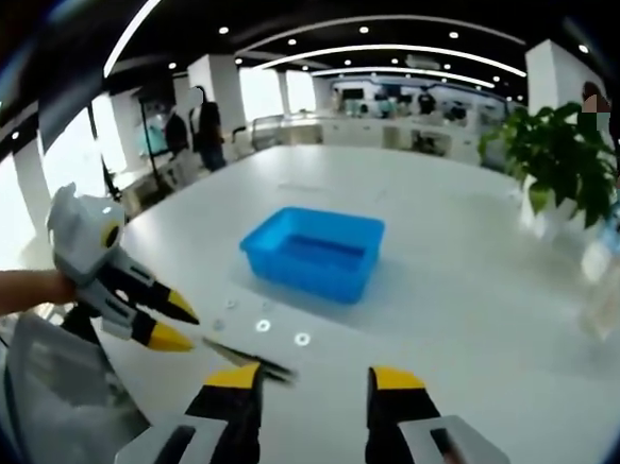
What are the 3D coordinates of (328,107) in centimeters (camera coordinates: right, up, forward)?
(44.3, 322.0, 514.5)

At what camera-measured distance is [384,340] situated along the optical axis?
0.678 feet

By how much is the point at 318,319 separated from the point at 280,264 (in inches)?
3.19

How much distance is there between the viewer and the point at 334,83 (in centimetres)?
478.1

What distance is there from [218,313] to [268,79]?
540.8 cm

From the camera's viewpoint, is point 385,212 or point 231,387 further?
point 385,212

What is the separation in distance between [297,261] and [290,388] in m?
0.139

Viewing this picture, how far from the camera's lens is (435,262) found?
0.976ft

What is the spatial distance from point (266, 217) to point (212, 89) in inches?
137.22

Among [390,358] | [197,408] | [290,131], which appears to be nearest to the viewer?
[197,408]

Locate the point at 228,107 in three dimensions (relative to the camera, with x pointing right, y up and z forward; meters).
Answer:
(-1.359, 2.118, 3.182)

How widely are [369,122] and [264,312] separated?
2.517 meters

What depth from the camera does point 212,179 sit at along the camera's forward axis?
818mm

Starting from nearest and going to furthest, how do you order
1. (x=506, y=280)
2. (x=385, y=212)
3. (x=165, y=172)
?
(x=506, y=280)
(x=385, y=212)
(x=165, y=172)

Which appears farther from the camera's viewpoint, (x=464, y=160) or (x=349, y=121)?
(x=349, y=121)

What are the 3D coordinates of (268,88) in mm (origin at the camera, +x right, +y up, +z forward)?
(-938, 3284, 4293)

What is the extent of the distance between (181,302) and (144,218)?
0.594 meters

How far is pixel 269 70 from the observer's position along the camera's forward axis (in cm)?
413.4

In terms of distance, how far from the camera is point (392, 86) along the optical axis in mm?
3894

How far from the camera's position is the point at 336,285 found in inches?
9.66

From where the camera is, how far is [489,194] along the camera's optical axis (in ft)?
1.643

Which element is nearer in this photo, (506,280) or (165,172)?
(506,280)

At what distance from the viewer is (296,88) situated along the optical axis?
15.491 ft
